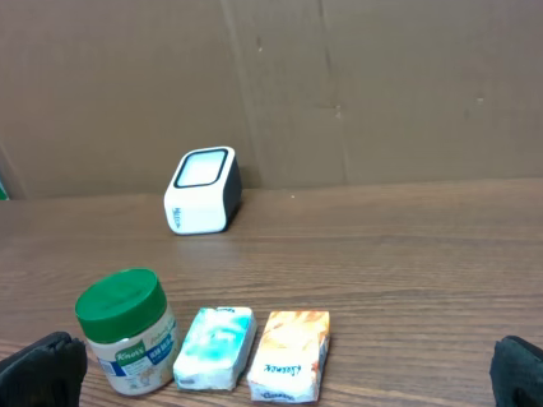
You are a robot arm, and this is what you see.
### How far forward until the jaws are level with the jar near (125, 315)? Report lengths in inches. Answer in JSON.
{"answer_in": 6.7}

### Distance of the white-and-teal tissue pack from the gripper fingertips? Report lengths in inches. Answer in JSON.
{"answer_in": 10.0}

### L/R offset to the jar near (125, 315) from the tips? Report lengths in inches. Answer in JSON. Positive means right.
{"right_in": -5.0}

